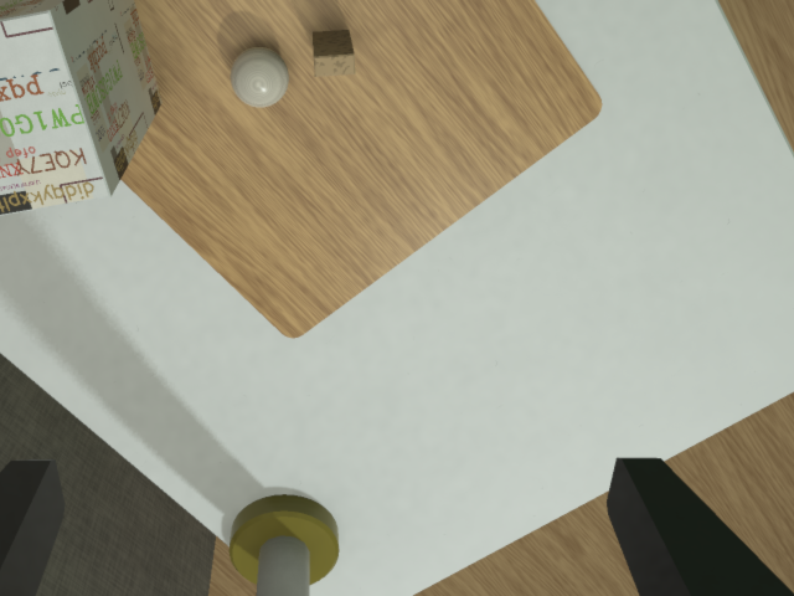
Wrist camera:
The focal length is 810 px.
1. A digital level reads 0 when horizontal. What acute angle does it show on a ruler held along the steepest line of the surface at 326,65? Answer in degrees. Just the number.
0
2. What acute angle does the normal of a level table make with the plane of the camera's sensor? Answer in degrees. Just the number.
60
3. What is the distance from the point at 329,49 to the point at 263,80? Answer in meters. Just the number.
0.04
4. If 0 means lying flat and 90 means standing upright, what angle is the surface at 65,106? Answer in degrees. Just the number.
0
